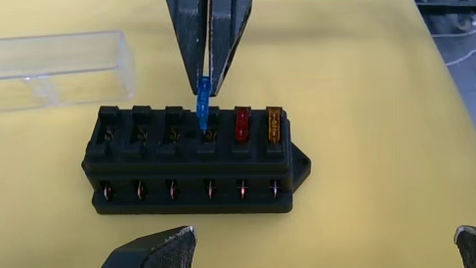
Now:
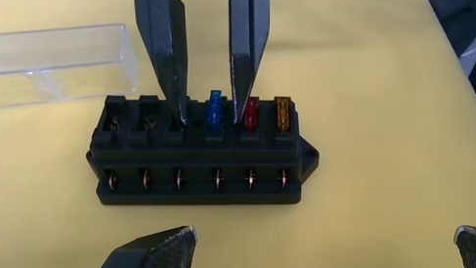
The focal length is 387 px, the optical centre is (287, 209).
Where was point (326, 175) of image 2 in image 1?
[319, 182]
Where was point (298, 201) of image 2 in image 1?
[290, 209]
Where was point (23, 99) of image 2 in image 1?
[19, 105]
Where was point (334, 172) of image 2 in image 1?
[328, 179]
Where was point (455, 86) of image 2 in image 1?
[445, 96]
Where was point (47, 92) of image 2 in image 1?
[43, 98]
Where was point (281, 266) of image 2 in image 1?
out of view
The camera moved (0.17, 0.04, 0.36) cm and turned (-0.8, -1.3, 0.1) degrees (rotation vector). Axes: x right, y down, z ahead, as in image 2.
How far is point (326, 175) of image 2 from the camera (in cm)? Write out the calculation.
Match in image 1: (319, 182)
Lens distortion: small
Without the rotation = (319, 182) rotated by (0.8, 1.3, -0.1) degrees = (328, 176)
Shift in x = 328 - 326 = 2 px, too small to triangulate
Depth ≈ 19.5 cm
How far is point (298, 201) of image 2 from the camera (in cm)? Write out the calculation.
Match in image 1: (290, 209)
Lens distortion: small
Without the rotation = (290, 209) rotated by (0.8, 1.3, -0.1) degrees = (299, 204)
Shift in y = 204 - 201 = 3 px, too small to triangulate
Depth ≈ 18.2 cm
